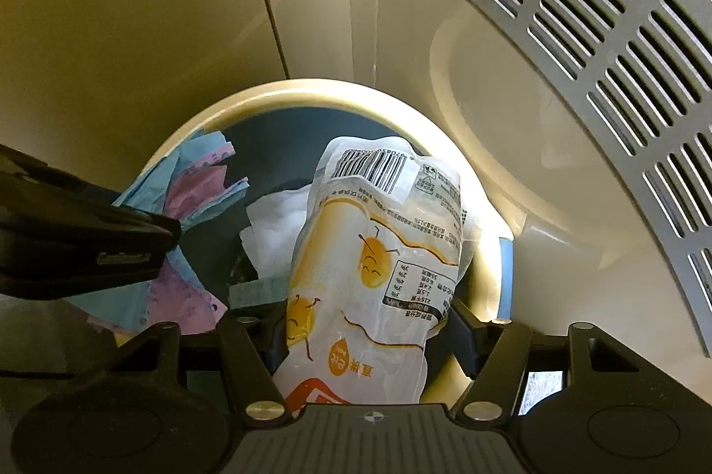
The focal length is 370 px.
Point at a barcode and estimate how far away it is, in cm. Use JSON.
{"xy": [379, 166], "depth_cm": 12.3}
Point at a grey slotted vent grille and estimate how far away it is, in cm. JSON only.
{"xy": [670, 88], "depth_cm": 7.7}
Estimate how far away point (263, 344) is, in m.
0.086
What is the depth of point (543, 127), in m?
0.148
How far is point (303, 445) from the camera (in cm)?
4.6
